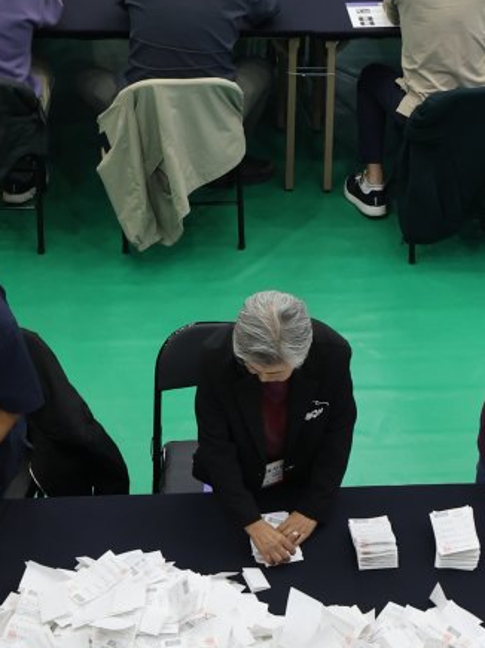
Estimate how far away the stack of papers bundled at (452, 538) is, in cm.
382.6
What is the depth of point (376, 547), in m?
3.79
